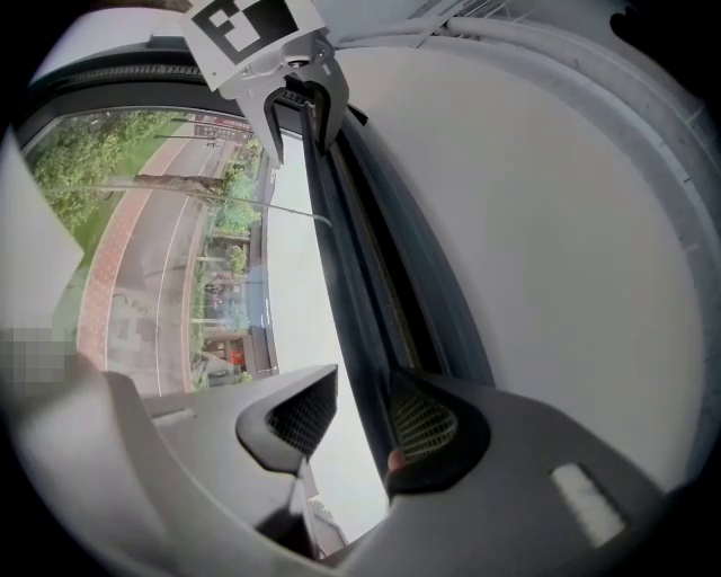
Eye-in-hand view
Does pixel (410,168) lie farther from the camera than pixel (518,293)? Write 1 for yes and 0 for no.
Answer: 1
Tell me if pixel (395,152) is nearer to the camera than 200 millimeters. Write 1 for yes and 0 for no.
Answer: 0
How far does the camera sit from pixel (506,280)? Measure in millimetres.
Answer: 168 millimeters
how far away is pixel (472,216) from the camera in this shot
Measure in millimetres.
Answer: 198 millimeters
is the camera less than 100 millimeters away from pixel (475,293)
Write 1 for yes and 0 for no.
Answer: 0
